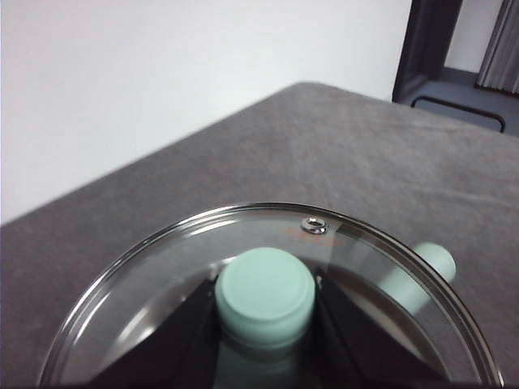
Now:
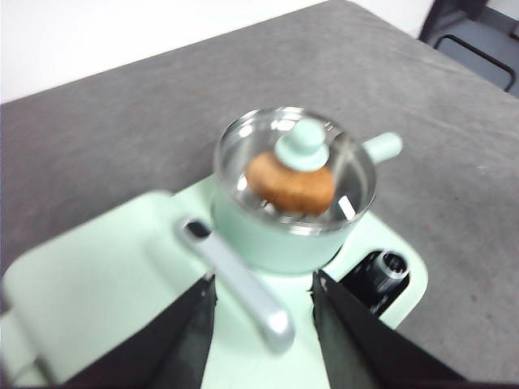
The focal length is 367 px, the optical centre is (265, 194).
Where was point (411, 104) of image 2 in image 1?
[421, 180]
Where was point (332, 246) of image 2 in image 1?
out of view
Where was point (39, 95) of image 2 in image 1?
out of view
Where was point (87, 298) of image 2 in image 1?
out of view
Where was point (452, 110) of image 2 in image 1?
[475, 176]
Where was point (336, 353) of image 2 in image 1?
on the gripper
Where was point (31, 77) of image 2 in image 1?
out of view
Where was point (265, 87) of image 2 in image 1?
[229, 197]
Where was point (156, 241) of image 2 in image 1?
out of view
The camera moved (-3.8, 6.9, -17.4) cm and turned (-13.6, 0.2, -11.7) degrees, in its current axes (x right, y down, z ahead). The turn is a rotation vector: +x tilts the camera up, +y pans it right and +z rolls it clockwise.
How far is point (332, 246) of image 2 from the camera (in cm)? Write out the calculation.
In image 1: out of view, so can't triangulate
Estimated depth ≈ 35.3 cm
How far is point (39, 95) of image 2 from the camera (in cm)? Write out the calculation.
In image 1: out of view, so can't triangulate
Estimated depth ≈ 55.6 cm
